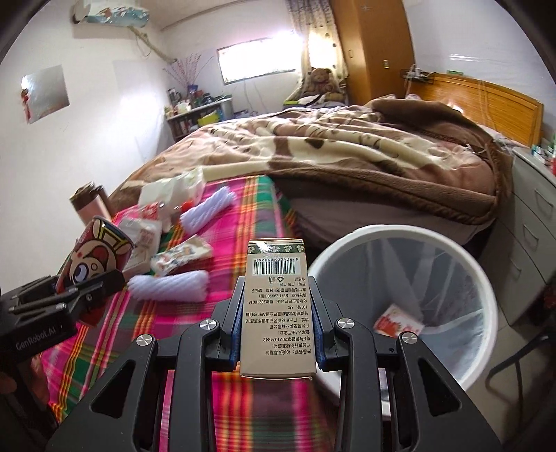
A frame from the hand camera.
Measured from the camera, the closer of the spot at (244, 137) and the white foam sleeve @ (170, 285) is the white foam sleeve @ (170, 285).
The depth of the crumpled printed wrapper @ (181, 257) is 0.26 m.
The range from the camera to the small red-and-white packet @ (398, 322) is 0.27 m.
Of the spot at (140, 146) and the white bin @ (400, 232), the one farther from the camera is the spot at (140, 146).
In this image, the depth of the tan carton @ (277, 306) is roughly 0.09 m.
